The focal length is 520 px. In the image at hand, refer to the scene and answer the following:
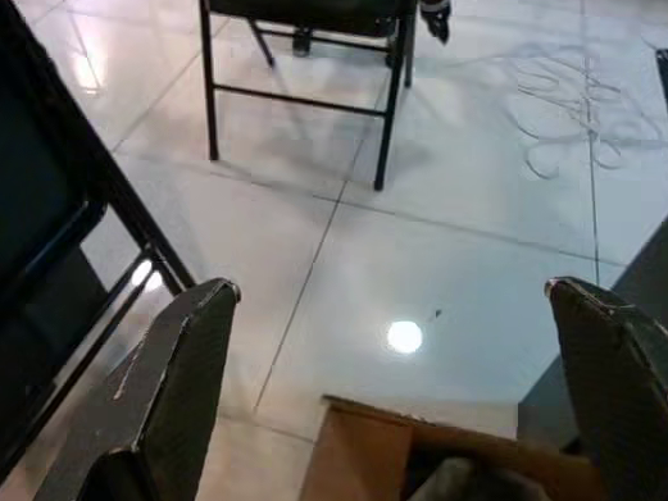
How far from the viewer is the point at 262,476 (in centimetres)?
78.3

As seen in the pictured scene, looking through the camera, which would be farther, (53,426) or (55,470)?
(53,426)

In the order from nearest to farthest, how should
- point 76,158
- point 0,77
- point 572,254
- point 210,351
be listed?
1. point 210,351
2. point 0,77
3. point 76,158
4. point 572,254

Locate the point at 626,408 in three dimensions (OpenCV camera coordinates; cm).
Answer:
(4.5, 2.4, 7.8)

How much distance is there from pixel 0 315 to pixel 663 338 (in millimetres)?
662

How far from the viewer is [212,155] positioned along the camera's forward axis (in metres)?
1.14

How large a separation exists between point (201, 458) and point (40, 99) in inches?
23.22

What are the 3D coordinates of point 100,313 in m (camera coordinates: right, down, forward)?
(-0.332, 0.089, 0.762)

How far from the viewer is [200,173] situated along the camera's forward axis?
1.12 meters

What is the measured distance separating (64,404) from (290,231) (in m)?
0.48

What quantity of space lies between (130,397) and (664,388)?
0.242 feet

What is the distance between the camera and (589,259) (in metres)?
1.03

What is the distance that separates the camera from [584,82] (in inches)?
54.40

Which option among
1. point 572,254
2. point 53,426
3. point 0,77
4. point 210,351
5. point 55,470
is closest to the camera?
point 55,470

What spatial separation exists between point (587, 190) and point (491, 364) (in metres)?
0.51

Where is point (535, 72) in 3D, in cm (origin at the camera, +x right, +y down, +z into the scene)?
(55.1, -48.8, 139.5)

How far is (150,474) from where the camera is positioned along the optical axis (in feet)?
0.23

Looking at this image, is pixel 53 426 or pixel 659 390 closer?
pixel 659 390

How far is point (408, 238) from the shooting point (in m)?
1.04

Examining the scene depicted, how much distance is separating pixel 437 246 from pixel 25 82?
73.7cm

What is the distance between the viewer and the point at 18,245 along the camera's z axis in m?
0.60

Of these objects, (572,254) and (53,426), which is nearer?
(53,426)

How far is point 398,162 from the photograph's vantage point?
1174 millimetres
